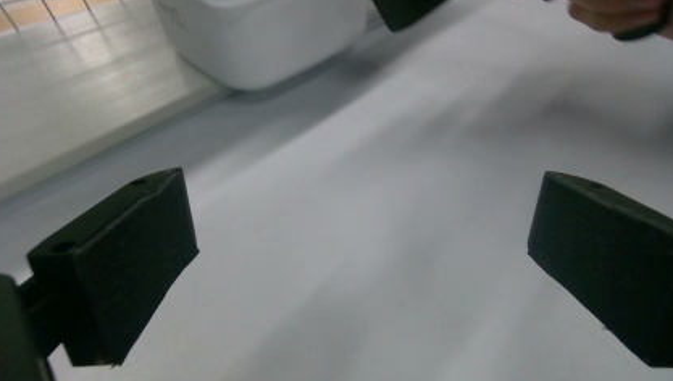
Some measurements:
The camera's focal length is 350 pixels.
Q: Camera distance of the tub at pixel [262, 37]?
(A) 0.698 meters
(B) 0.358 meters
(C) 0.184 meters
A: C
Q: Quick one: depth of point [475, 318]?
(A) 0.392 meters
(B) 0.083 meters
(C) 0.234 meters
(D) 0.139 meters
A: D
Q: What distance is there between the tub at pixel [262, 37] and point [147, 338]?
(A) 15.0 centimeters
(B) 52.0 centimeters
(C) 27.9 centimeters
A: A
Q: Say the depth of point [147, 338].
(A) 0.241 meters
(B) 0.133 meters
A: B
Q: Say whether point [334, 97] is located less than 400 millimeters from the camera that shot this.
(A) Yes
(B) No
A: A
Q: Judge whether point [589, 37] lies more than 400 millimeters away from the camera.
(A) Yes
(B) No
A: B
